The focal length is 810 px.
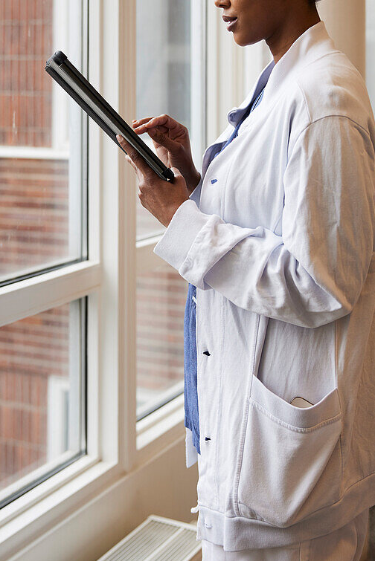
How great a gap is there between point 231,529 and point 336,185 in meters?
0.59

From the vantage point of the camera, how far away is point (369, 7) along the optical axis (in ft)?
15.3

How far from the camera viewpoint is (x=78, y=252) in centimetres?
221

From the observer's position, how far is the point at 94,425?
2251mm

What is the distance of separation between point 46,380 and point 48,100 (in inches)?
28.7

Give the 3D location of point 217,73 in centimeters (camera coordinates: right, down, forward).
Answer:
(11, -77, 295)

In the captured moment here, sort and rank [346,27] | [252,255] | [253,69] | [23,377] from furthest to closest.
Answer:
[253,69] → [346,27] → [23,377] → [252,255]

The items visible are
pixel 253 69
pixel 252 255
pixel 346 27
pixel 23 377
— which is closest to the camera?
pixel 252 255

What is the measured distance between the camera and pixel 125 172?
7.14ft

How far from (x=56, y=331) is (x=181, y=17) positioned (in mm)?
1263

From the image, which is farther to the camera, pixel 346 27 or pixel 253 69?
pixel 253 69

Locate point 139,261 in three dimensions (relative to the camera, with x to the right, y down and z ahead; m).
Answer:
(-0.15, -0.06, 2.51)

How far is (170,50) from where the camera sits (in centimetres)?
271

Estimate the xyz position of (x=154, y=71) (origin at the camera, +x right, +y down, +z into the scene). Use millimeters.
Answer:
(-109, -686, 2616)

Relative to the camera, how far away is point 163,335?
9.08 ft

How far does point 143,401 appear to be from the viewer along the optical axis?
2.63 m

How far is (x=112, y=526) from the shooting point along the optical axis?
2.22 metres

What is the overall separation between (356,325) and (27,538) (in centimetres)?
101

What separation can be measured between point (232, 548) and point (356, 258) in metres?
0.53

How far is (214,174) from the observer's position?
139 cm

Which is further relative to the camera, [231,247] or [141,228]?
[141,228]

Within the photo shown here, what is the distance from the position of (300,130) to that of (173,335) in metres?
1.69

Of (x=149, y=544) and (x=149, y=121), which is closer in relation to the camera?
(x=149, y=121)
